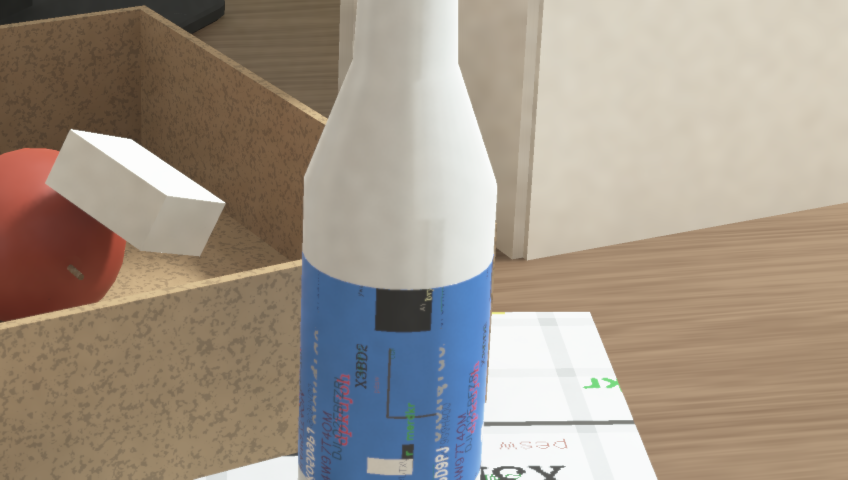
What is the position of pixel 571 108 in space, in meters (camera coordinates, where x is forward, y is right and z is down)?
(0.951, 0.064, -0.057)

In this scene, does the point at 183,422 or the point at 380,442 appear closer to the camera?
the point at 380,442

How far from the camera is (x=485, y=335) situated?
0.688 m

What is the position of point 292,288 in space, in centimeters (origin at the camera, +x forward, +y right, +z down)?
(77.1, -4.7, 1.7)

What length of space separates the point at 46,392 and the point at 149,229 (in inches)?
3.78

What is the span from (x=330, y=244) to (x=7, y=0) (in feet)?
2.024

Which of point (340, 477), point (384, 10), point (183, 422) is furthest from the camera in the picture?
point (183, 422)

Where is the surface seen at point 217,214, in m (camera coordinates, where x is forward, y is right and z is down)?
(0.835, -0.079, -0.010)

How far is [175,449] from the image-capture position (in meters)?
0.769

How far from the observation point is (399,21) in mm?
641

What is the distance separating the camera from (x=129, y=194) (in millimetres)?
811

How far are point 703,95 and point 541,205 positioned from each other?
0.092 m

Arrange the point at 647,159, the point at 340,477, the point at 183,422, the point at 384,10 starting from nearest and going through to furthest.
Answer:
the point at 384,10 < the point at 340,477 < the point at 183,422 < the point at 647,159

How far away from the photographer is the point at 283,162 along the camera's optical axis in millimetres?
940

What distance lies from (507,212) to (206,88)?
149mm

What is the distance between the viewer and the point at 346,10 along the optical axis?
1.085m

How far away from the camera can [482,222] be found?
665 millimetres

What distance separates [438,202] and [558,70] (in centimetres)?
30.0

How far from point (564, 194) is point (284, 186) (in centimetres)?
12.5

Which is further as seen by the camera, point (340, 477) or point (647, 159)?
point (647, 159)

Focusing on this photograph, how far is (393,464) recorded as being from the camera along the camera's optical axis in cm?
68.2

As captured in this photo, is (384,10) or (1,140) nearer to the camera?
(384,10)

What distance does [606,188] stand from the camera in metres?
0.977
